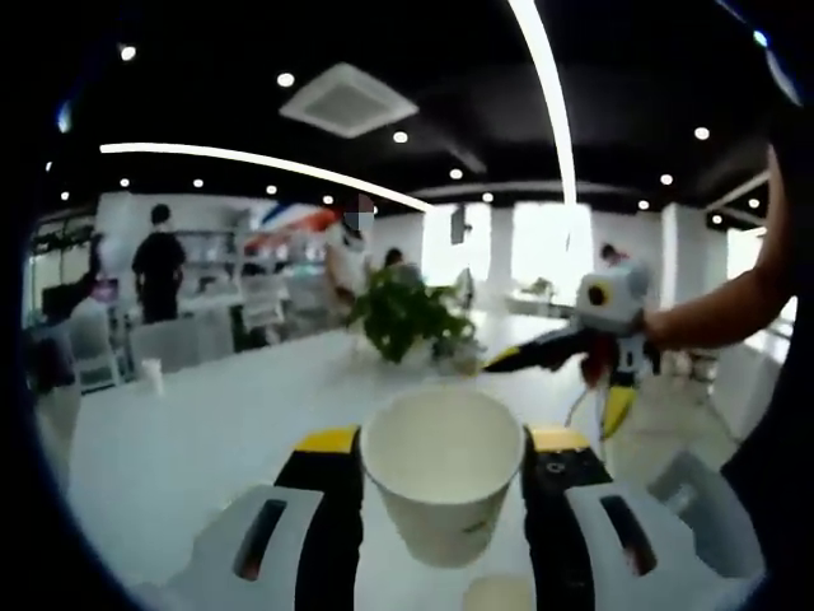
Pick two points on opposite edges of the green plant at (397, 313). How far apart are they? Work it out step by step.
True size: about 28.5 cm
Edges: (363, 325), (453, 294)
Size in the image = sqrt((453 - 363)^2 + (325 - 294)^2) = 95 px
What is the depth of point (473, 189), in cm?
460.6
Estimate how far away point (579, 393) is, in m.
0.683
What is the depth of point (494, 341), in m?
1.206
